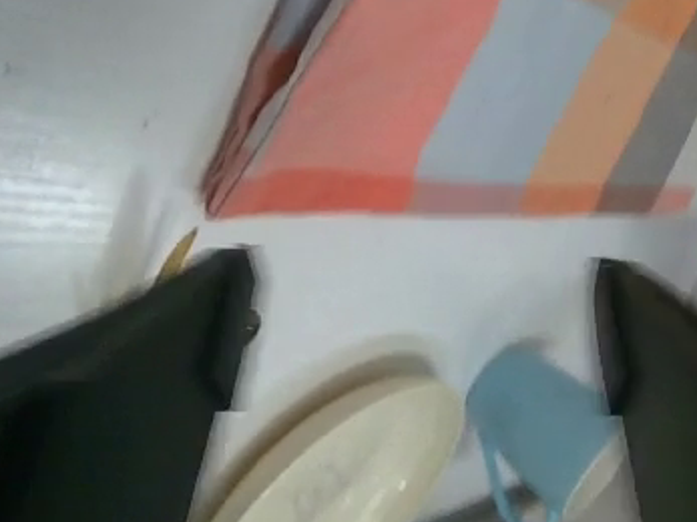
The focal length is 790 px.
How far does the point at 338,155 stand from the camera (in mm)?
319

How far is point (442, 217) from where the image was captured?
0.41m

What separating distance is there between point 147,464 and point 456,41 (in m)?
0.25

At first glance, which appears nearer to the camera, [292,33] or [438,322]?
[292,33]

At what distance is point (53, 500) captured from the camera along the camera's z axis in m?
0.09

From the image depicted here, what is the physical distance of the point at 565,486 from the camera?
517 mm

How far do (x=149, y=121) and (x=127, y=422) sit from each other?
0.558ft

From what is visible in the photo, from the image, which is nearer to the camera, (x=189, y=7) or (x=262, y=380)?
(x=189, y=7)

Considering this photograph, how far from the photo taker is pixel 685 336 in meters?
0.10

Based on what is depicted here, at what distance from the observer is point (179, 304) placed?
127mm

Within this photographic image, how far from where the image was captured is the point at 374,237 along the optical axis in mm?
380

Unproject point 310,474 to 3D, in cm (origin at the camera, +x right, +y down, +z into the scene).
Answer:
(-2.0, 12.2, 47.2)

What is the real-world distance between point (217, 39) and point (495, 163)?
0.624ft

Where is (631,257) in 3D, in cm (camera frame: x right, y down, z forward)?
(24.1, -0.2, 65.0)

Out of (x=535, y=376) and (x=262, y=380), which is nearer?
(x=262, y=380)

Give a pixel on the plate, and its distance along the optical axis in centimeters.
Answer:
(330,510), 52.2 centimeters

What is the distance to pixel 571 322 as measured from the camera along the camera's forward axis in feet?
2.09

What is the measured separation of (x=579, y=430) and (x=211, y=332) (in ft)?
1.42
